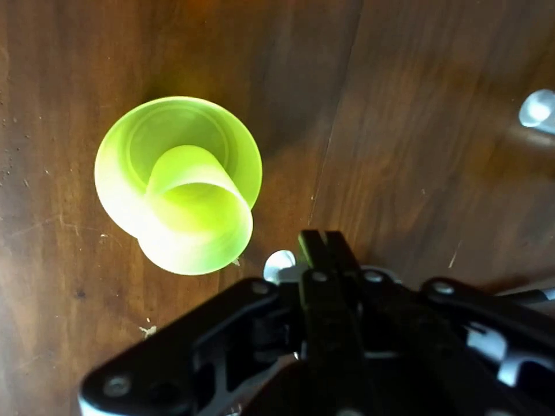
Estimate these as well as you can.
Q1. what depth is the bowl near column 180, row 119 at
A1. Approx. 33.0cm

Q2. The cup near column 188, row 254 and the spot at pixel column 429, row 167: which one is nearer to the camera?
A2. The cup near column 188, row 254

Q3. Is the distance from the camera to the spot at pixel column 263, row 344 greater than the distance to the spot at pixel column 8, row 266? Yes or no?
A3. No

